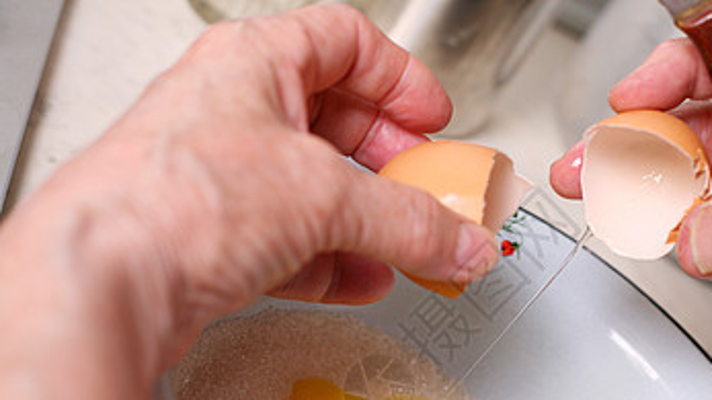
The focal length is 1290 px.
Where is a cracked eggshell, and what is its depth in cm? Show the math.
Position in the image: (460, 185)
Opposite edges: (409, 148), (505, 220)
Apparent size = sqrt((505 - 409)^2 + (220 - 148)^2) = 120 px
Physical size: about 3.6 cm
Depth = focal length * physical size / apparent size = 1290 * 3.6 / 120 = 38.7 cm
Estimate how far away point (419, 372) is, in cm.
47.8
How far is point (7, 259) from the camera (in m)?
0.284
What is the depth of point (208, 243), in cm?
30.5
